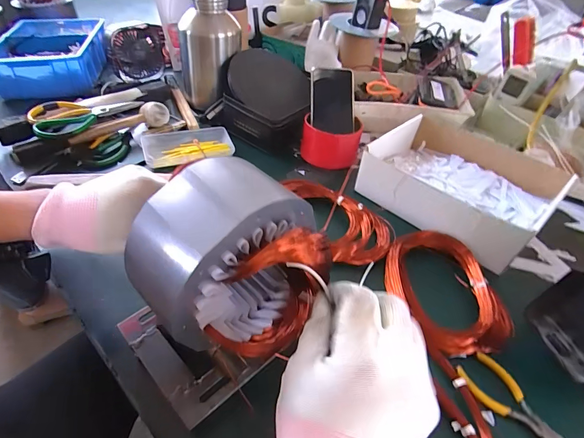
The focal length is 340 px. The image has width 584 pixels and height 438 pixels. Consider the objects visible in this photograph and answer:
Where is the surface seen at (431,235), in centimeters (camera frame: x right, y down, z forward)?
(18.7, 2.4, 47.8)

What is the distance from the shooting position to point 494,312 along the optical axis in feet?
1.374

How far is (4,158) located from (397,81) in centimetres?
84.6

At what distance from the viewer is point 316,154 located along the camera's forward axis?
64.0cm

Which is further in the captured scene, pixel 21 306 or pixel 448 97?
pixel 21 306

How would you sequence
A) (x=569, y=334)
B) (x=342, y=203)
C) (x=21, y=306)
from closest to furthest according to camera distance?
(x=569, y=334) < (x=342, y=203) < (x=21, y=306)

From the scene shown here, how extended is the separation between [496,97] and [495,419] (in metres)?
0.608

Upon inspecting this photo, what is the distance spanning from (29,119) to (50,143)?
6.0cm

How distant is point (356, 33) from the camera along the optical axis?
782 millimetres

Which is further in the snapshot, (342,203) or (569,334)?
(342,203)

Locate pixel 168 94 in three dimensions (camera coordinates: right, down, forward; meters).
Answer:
(-0.273, -0.271, 0.743)

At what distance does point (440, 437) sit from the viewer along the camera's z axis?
0.313 m

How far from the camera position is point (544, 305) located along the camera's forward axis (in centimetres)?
38.0

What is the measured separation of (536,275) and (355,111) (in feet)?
1.380

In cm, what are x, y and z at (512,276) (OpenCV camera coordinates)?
(28.9, 7.7, 47.1)

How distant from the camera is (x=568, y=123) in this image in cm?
64.7

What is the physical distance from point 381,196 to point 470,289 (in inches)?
7.47

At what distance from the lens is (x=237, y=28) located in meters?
0.688

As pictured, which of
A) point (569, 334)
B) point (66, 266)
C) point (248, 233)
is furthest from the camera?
point (66, 266)

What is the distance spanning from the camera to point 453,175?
1.821 feet

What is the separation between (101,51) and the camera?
35.32 inches

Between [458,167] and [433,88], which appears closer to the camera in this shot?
[458,167]

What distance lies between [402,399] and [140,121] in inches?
25.77
